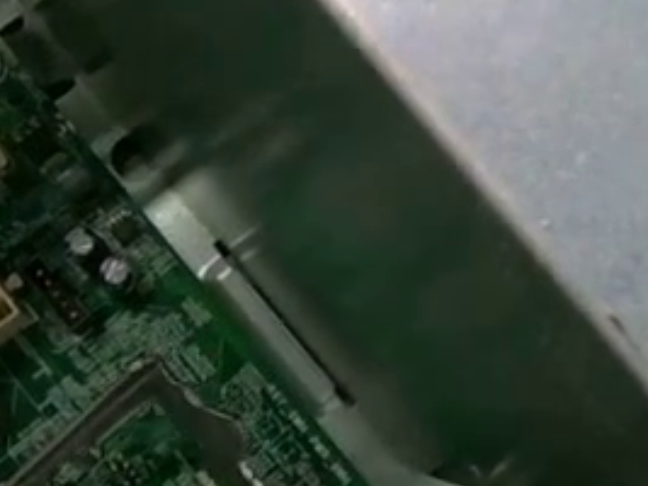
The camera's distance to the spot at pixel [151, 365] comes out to 7.5 inches.
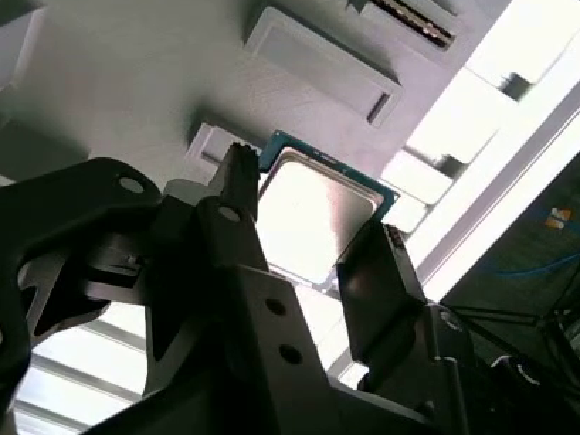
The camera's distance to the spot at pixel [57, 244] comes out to 3.5 inches.
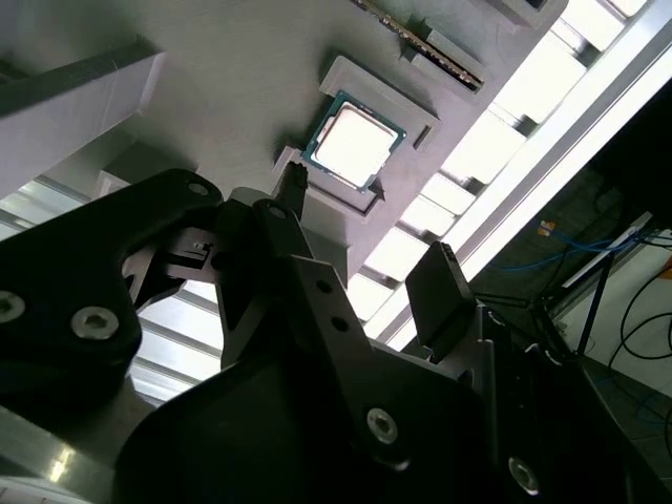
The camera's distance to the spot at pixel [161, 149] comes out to 8.4 inches.
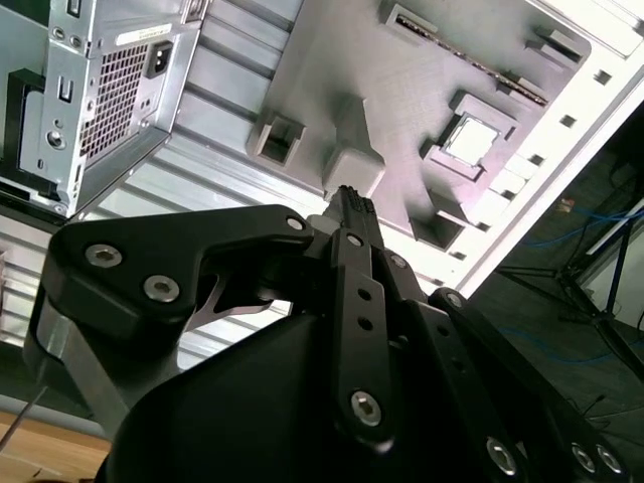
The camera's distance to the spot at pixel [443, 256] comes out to 16.7 inches.
